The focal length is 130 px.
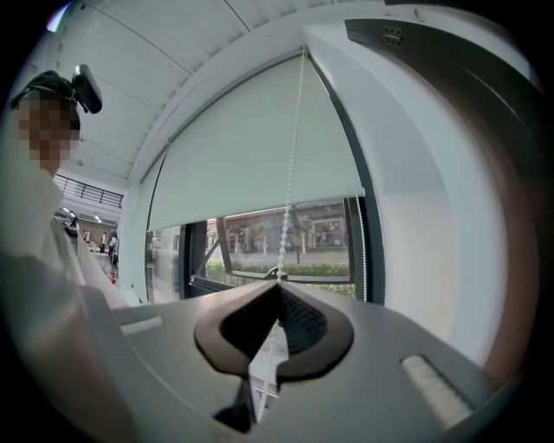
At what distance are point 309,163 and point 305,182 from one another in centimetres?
7.4

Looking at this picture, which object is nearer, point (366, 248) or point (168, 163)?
point (366, 248)

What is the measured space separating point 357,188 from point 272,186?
0.913 feet

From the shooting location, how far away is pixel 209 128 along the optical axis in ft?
2.523

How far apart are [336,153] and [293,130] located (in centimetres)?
20.7

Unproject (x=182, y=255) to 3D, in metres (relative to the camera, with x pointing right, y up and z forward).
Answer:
(-0.548, -0.204, 0.611)

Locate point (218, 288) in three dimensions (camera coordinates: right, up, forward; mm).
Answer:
(-282, -316, 518)

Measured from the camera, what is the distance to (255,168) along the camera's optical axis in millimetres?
501

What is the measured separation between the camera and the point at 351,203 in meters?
0.344

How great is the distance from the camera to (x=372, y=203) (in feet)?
1.002

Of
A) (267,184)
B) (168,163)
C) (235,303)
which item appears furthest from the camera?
(168,163)

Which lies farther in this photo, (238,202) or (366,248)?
(238,202)

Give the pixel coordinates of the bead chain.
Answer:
(289, 190)

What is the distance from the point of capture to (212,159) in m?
0.651

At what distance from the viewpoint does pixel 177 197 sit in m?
0.757

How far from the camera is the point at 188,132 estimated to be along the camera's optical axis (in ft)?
3.157

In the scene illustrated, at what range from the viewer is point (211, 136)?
28.37 inches

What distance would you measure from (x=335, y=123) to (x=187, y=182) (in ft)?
2.920
